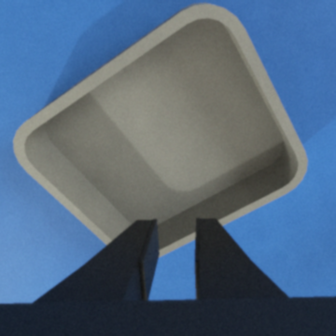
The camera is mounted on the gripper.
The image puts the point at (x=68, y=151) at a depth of 0.18m.
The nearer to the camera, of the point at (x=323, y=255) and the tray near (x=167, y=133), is the tray near (x=167, y=133).
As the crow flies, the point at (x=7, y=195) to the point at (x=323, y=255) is 0.22m.
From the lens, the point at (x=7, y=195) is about 0.20m away.
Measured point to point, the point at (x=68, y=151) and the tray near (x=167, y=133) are 0.06m apart.
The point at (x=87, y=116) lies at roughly 0.17m from the camera.
